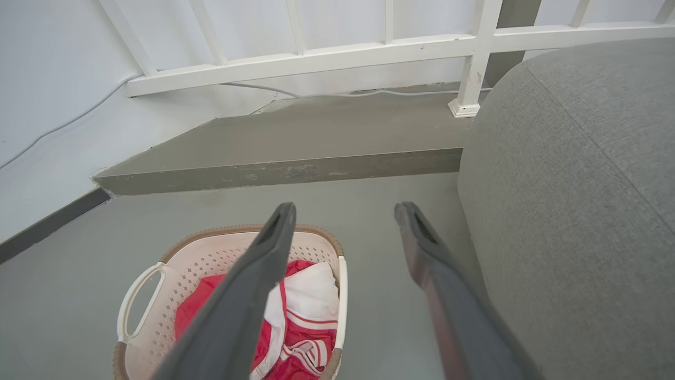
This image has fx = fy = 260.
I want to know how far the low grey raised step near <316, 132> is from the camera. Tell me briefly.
68.3 centimeters, roughly.

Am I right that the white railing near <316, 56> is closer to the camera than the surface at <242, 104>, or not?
Yes.

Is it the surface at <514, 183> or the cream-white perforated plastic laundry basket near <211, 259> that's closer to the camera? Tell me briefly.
Looks like the surface at <514, 183>.

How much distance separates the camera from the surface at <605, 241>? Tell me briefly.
Approximately 16.6 centimeters.

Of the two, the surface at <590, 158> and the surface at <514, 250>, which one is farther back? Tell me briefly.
the surface at <514, 250>

